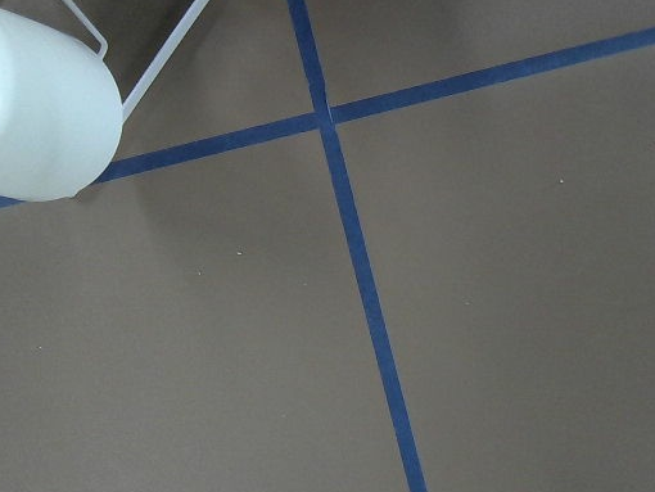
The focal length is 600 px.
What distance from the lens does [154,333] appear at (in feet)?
1.139

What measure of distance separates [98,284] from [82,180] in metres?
0.111

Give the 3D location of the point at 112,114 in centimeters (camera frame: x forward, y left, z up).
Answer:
(24.9, 9.0, 5.5)

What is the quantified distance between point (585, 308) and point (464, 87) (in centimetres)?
14.8

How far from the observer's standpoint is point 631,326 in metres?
0.354

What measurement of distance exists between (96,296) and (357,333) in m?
0.152

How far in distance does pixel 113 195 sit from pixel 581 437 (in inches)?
12.16

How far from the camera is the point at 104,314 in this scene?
1.134 ft

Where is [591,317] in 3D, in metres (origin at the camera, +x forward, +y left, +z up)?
(0.353, -0.156, -0.042)

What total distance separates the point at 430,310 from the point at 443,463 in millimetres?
92

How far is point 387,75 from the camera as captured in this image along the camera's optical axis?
0.341m

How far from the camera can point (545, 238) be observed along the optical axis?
34.9cm

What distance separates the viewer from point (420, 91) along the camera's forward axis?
0.342m

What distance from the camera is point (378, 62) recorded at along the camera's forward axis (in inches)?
13.40

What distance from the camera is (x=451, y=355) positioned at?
35.2 centimetres

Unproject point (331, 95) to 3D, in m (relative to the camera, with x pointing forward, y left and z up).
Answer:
(0.341, -0.003, 0.086)

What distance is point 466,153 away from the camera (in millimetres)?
345
